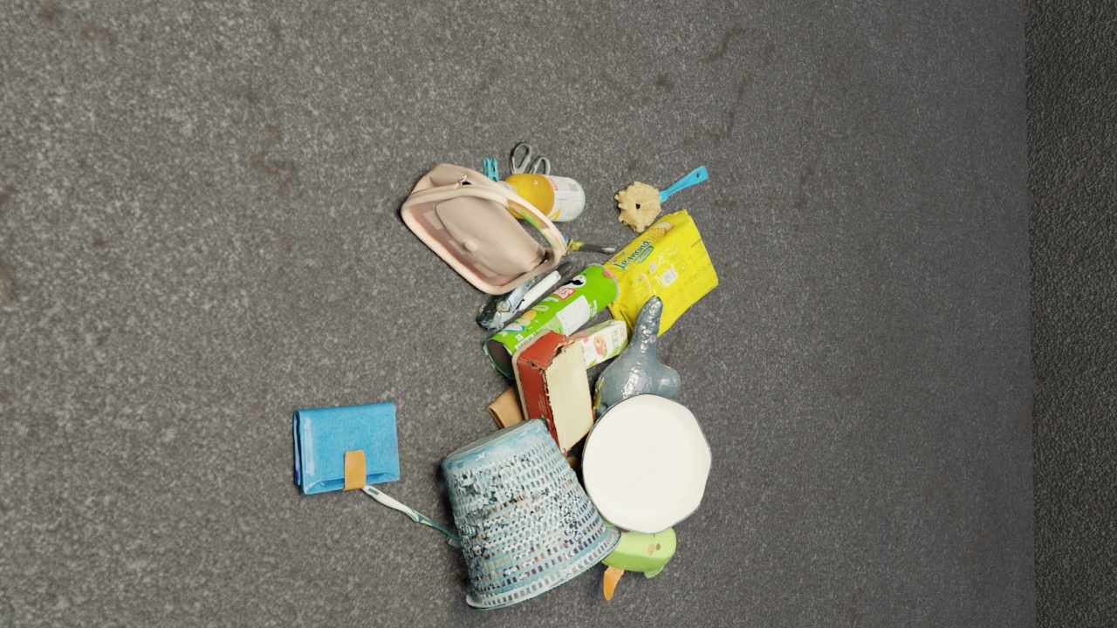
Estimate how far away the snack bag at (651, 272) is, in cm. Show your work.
Endpoints: (612, 315), (703, 242)
True size ~ 20.0 cm
Size in pixels = sqrt((703 - 612)**2 + (315 - 242)**2) = 117 px
Focal length ~ 800 px
Distance from the camera = focal length * true size / size in pixels = 800 * 20.0 / 117 = 136.8 cm
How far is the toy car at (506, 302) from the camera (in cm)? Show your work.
Endpoints: (535, 277), (484, 329)
True size ~ 10.6 cm
Size in pixels = sqrt((535 - 484)**2 + (329 - 277)**2) = 73 px
Distance from the camera = focal length * true size / size in pixels = 800 * 10.6 / 73 = 116.2 cm
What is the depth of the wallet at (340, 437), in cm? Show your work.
Endpoints: (293, 447), (398, 447)
True size ~ 13.2 cm
Size in pixels = 398 - 293 = 105 px
Distance from the camera = focal length * true size / size in pixels = 800 * 13.2 / 105 = 100.6 cm
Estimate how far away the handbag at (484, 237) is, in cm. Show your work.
Endpoints: (422, 176), (539, 275)
True size ~ 20.1 cm
Size in pixels = sqrt((539 - 422)**2 + (275 - 176)**2) = 153 px
Distance from the camera = focal length * true size / size in pixels = 800 * 20.1 / 153 = 105.1 cm
